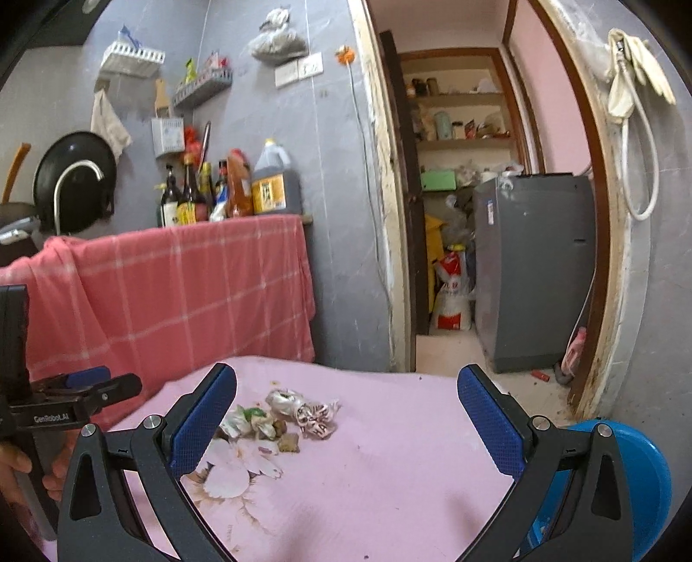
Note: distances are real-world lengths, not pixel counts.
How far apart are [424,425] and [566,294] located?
1.030 metres

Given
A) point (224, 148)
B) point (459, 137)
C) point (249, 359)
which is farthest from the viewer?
point (459, 137)

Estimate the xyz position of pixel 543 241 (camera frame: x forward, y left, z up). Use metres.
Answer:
(0.812, -0.779, 0.184)

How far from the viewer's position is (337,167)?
68.0cm

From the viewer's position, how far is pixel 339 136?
0.653 m

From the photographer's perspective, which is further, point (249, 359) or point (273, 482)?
point (249, 359)

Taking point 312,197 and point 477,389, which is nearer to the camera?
point 477,389

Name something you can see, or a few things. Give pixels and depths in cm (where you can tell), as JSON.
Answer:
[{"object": "grey appliance", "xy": [536, 268], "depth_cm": 84.7}, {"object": "jug", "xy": [268, 182], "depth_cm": 67.4}, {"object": "blue bin", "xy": [636, 489]}]

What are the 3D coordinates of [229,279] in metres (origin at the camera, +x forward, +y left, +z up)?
(0.459, 0.209, 0.017)

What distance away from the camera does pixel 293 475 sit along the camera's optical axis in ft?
0.616

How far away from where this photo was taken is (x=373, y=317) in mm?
760

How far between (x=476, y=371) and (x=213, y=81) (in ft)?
3.571

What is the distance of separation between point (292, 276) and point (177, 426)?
0.592m

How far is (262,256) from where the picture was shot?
21.19 inches

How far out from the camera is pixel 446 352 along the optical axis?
1.306 metres

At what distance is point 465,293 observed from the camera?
58.58 inches

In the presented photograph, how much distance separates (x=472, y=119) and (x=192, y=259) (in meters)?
2.046

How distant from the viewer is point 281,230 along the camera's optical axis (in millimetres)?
599
